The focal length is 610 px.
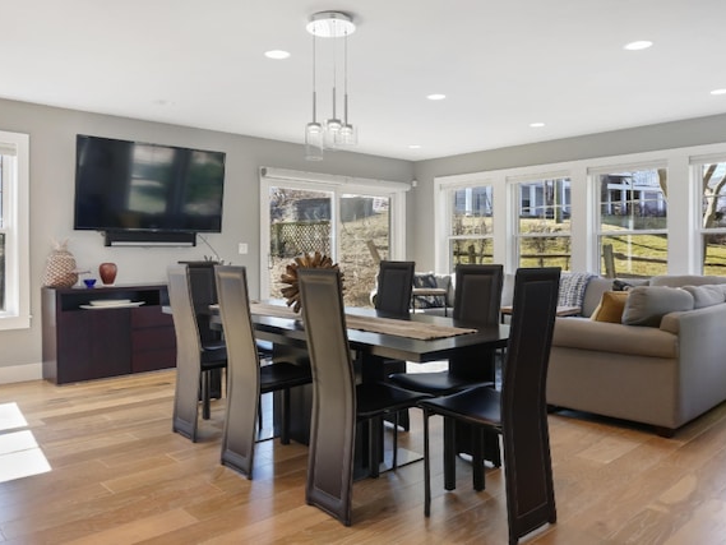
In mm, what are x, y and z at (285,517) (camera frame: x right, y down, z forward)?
(-319, 1006, 2492)

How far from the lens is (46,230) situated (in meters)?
5.33

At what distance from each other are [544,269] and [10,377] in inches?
189

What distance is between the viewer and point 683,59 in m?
4.07

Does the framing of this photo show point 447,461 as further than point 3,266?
No

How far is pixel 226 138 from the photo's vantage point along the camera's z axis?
645 centimetres

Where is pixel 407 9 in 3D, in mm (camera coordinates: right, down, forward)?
(241, -1417, 3260)

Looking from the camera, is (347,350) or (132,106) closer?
(347,350)

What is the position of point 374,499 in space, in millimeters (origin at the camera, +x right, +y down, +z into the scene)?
(51, 1006, 2681)

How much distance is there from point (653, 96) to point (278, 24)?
332 cm

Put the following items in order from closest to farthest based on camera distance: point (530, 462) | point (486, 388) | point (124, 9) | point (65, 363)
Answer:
point (530, 462) → point (486, 388) → point (124, 9) → point (65, 363)

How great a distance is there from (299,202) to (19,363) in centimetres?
334

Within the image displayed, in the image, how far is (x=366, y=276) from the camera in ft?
26.3

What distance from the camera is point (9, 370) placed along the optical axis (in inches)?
205

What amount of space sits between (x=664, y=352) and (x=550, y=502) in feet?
4.98

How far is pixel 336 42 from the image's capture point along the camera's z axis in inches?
148

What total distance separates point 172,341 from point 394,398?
359 cm

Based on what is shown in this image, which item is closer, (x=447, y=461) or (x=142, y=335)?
(x=447, y=461)

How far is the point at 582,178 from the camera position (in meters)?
6.73

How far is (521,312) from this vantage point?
7.05ft

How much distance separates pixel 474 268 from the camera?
3.42 m

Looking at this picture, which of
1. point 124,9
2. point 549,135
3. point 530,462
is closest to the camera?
point 530,462

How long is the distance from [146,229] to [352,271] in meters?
2.86
